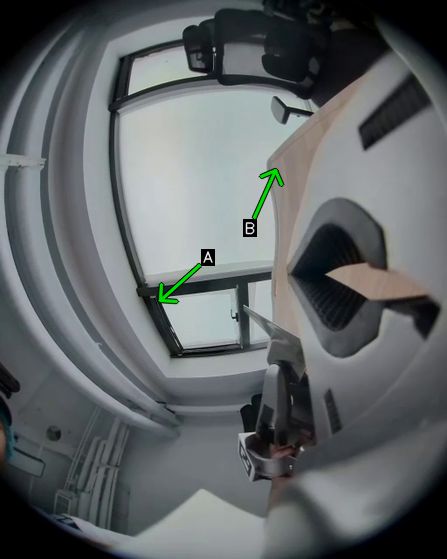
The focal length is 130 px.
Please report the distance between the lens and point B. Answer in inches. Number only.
19.1

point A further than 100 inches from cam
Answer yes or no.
No

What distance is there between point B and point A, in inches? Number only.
48.7

